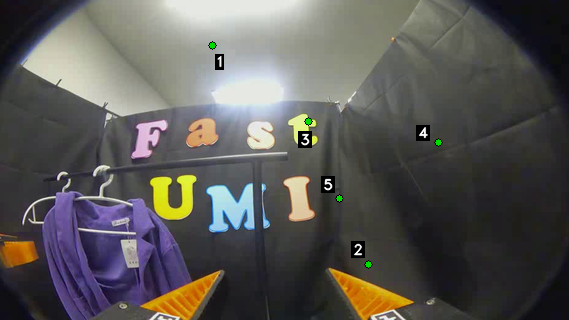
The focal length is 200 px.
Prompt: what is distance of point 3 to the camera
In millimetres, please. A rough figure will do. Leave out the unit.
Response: 1448

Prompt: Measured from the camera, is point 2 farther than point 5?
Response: no

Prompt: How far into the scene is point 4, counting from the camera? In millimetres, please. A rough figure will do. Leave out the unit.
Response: 508

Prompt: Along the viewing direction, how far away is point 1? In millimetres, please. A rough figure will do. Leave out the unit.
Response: 2097

